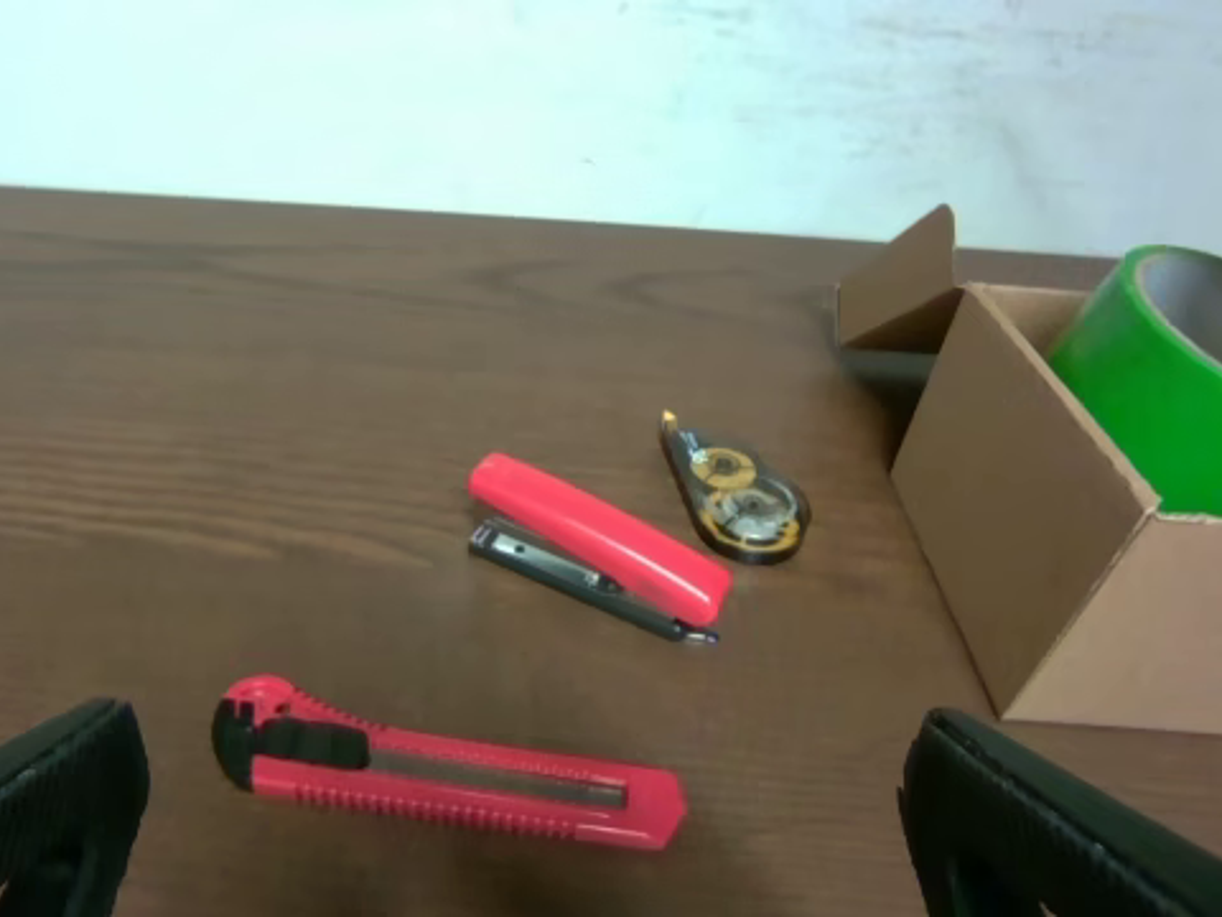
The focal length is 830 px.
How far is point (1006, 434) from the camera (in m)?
0.290
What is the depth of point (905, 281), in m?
0.392
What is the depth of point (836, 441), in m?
0.405
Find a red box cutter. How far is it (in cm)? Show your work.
Pixel: (301, 752)
Edge pixels: (216, 723), (671, 833)
Span in the image = √((671 − 216)² + (833 − 723)²) = 468 px
Real span ≈ 14.0 cm
Depth = focal length × real span ÷ span in the image = 830 × 14.0 ÷ 468 = 24.8 cm
